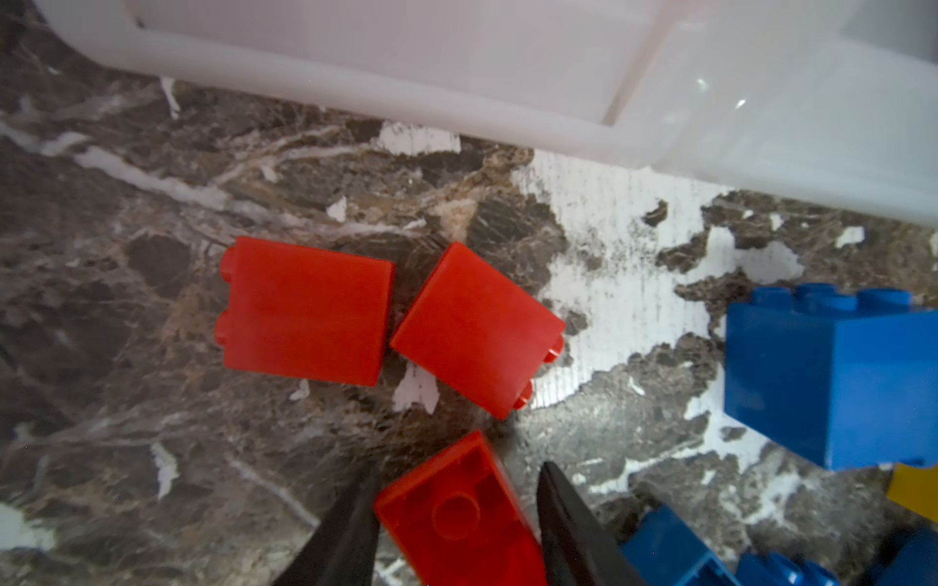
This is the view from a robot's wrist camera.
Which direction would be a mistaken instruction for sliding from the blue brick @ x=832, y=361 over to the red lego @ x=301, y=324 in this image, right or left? Right.
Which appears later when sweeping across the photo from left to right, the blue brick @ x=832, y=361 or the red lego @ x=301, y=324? The blue brick.
